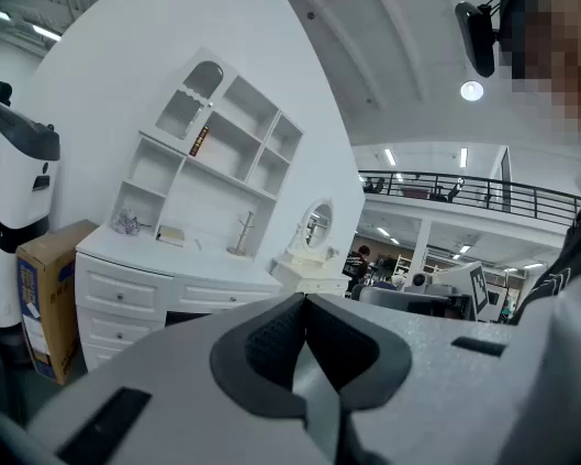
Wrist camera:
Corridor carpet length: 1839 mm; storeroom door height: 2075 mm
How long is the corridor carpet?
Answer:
1839 mm
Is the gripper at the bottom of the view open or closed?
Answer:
It looks closed, or nearly so
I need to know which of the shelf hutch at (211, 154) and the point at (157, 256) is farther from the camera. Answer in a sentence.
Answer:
The shelf hutch at (211, 154) is further.
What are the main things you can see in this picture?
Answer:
A black gripper, a white desk with shelves, a white dressing table with a mirror, a cardboard box, part of a white and black machine, and an upper level with a railing.
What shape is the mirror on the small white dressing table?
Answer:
Oval
